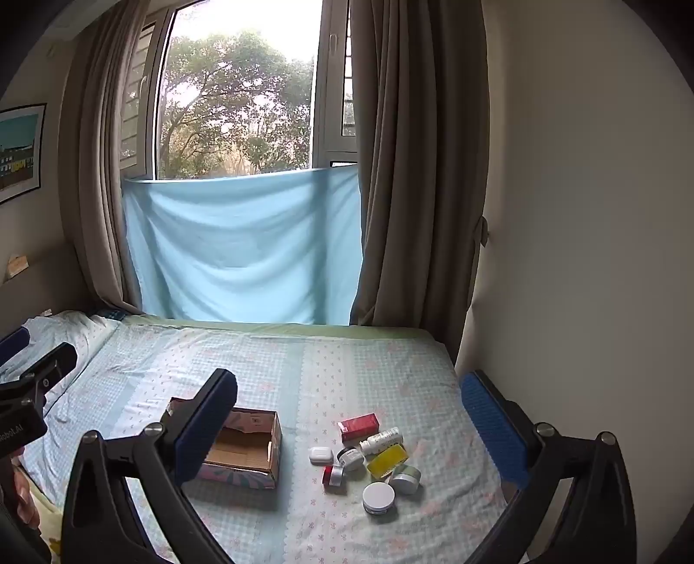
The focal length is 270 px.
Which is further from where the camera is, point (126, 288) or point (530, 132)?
point (126, 288)

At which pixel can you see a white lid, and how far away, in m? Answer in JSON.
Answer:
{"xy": [378, 497], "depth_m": 0.439}

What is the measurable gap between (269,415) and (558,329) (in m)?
0.775

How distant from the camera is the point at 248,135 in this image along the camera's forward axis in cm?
99.2

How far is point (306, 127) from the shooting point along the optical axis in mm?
996

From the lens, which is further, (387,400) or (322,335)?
(322,335)

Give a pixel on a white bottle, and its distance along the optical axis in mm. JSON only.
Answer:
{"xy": [381, 439], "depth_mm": 583}

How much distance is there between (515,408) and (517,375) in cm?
79.3

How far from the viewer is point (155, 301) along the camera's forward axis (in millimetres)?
1291

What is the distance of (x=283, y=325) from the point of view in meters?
1.097

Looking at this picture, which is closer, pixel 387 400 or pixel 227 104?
pixel 387 400

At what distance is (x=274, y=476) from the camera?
48.5cm

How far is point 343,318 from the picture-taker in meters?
1.342

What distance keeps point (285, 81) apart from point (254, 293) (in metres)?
1.042

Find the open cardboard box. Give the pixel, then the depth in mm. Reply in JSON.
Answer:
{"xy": [243, 451], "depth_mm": 566}

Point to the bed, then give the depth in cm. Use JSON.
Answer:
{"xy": [269, 360], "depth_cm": 90.0}

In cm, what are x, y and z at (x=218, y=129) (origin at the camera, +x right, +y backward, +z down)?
(-60.7, -96.2, -79.2)

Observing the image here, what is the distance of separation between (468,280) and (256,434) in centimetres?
91.2

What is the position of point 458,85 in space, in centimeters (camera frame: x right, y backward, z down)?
(42.1, -69.6, -80.1)

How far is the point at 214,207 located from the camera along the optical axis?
1.085 metres

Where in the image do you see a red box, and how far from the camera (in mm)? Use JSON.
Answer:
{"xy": [358, 426], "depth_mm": 628}

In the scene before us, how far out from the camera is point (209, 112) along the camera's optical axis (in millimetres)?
913

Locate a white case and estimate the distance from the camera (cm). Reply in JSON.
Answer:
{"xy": [321, 456], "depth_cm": 56.9}
